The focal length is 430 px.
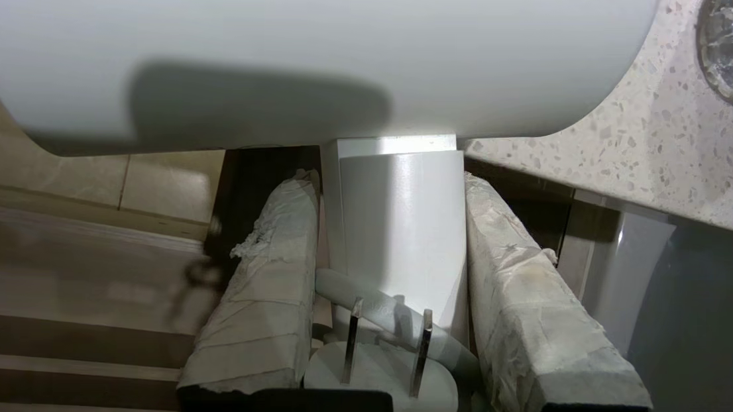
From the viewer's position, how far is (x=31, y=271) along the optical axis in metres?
0.59

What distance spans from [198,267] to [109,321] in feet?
0.49

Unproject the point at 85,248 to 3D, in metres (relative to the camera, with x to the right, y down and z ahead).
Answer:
(-0.409, 0.062, 0.609)

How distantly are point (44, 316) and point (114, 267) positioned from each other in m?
0.12

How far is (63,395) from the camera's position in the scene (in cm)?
48.1

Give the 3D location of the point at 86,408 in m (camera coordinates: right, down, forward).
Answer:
(-0.320, 0.231, 0.474)

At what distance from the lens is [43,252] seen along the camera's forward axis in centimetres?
59.1

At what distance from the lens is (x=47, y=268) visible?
59.5cm

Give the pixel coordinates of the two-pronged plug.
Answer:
[383,369]

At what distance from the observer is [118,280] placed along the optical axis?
2.055ft

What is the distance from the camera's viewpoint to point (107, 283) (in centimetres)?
62.2

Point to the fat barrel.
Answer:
[296, 51]

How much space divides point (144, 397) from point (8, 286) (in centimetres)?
26.7

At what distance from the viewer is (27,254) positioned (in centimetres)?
58.5

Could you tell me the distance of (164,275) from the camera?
64.7 centimetres
